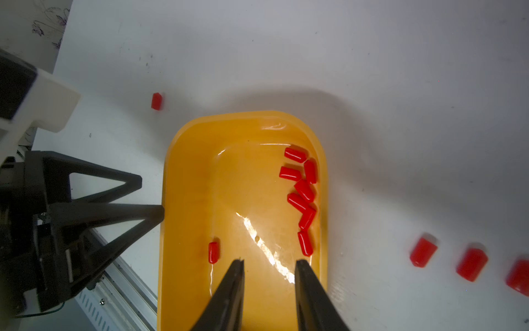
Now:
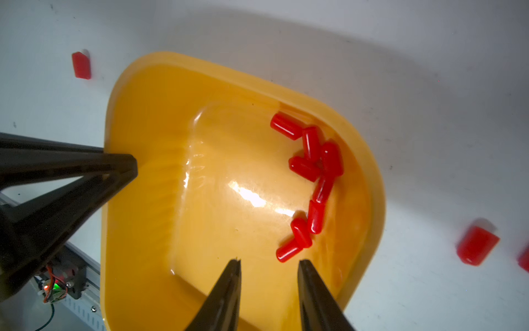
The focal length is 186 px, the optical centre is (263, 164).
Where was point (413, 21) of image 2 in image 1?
[371, 100]
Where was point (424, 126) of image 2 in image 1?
[382, 163]
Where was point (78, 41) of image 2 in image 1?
[159, 87]
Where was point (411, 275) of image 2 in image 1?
[379, 278]
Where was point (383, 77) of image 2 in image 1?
[355, 130]
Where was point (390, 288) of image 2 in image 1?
[364, 290]
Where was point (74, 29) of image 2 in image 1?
[158, 80]
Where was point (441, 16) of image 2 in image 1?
[387, 100]
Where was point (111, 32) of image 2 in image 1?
[183, 84]
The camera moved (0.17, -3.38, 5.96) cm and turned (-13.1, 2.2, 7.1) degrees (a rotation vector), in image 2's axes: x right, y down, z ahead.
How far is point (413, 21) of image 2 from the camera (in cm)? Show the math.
Same point in image 1: (371, 100)
Lens distortion: small, but non-square pixels can throw off triangulation
Estimated depth ≈ 11.0 cm
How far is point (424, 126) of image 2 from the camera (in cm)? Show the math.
Same point in image 1: (382, 163)
Lens distortion: small
Without the rotation = (382, 163) rotated by (13.1, -2.2, -7.1) degrees = (373, 106)
Disparity in x = 373 − 424 = -51 px
Pixels from centre = 373 − 263 = 110 px
Depth = (focal length × move right − pixels from centre × move ahead) / disparity = (186 × 0.17 − 110 × 5.96) / (-51) = (31.62 − 655.6) / (-51) = -623.98 / (-51) = 12.2 cm
